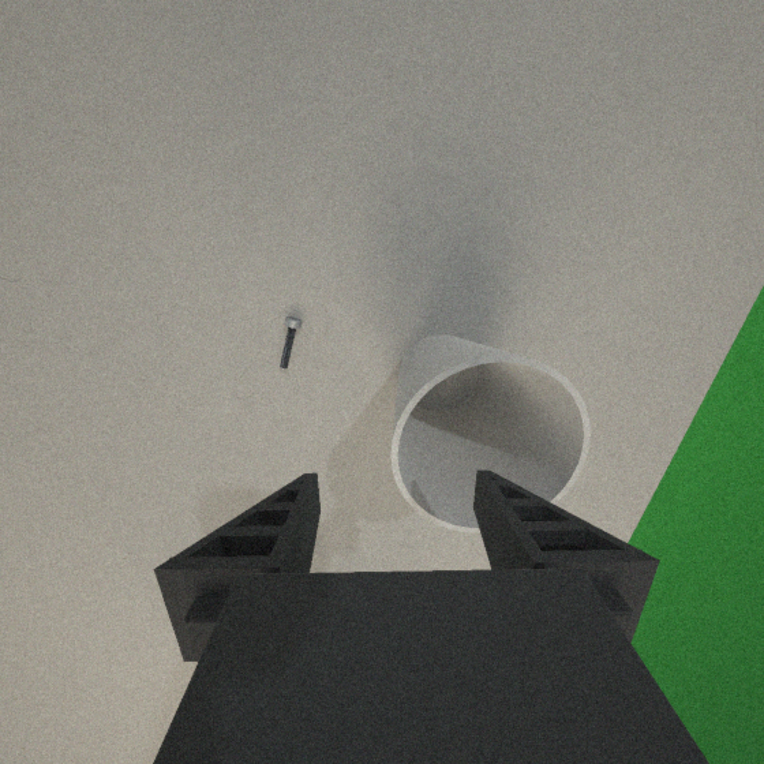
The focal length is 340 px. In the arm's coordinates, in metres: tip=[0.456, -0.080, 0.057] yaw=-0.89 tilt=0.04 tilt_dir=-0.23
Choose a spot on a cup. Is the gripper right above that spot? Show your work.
Cup: at (482, 427)
Spot straight below the gripper: (381, 372)
Offset right in the image ≈ 0.066 m
Offset up in the image ≈ -0.028 m
Image right, in the arm's axes = (cos(yaw), sin(yaw)) = (cos(-0.89), sin(-0.89)) = (0.629, -0.777)
Image up, in the arm's axes = (-sin(yaw), cos(yaw)) = (0.777, 0.629)
Move = offset right × image right + offset up × image up = 0.066 × (0.629, -0.777) + (-0.028) × (0.777, 0.629) = (0.020, -0.069) m
Goal = tip + move = (0.456, -0.080) + (0.020, -0.069) = (0.476, -0.149) m
Distance to move = √(0.020² + (-0.069)²) = 0.072 m
Lined up (within 0.02 m)? 0.072 ≥ 0.02, so no
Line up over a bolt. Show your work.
Bolt: at (289, 339)
Spot straight below the gripper: (381, 372)
Offset right in the image ≈ -0.063 m
Offset up in the image ≈ 0.028 m
Image right, in the arm's axes = (cos(yaw), sin(yaw)) = (cos(-0.89), sin(-0.89)) = (0.629, -0.777)
Image up, in the arm's axes = (-sin(yaw), cos(yaw)) = (0.777, 0.629)
Move = offset right × image right + offset up × image up = -0.063 × (0.629, -0.777) + 0.028 × (0.777, 0.629) = (-0.018, 0.067) m
Goal = tip + move = (0.456, -0.080) + (-0.018, 0.067) = (0.438, -0.013) m
Distance to move = √((-0.018)² + 0.067²) = 0.069 m
Lined up before moving (within 0.02 m)? 0.069 ≥ 0.02, so no
